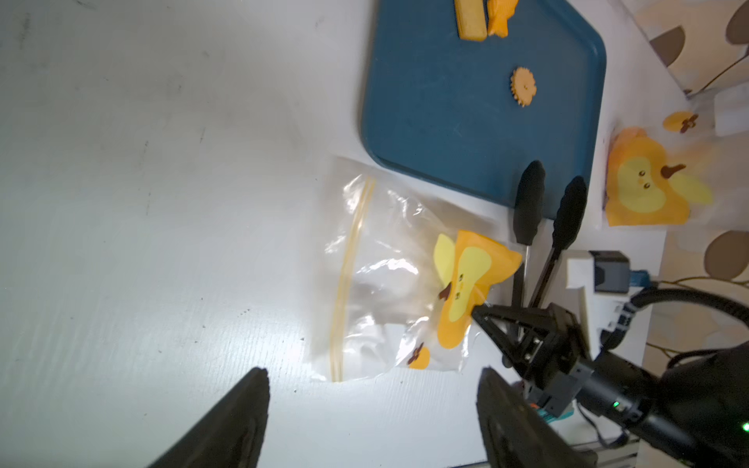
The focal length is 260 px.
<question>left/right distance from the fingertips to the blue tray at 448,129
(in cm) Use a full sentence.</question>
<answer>The left/right displacement of the blue tray at 448,129 relative to the tool tip is 8.1 cm to the right.</answer>
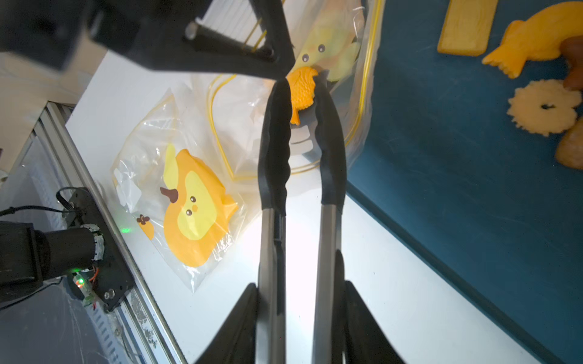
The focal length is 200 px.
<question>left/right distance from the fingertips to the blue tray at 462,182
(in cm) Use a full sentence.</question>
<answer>The left/right displacement of the blue tray at 462,182 relative to the tool tip is 14.7 cm to the right.</answer>
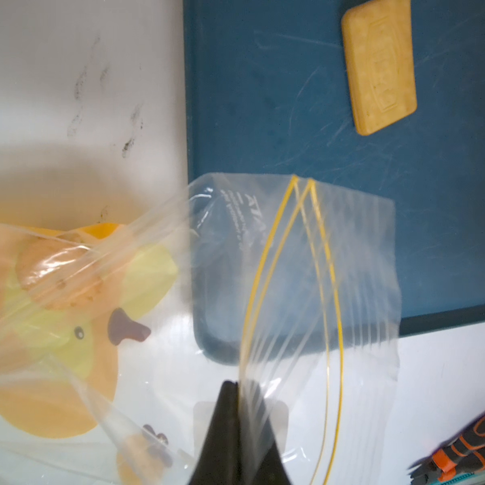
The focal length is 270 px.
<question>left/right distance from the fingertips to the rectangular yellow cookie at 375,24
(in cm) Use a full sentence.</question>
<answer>The left/right displacement of the rectangular yellow cookie at 375,24 relative to the tool tip is 6.6 cm to the right.</answer>
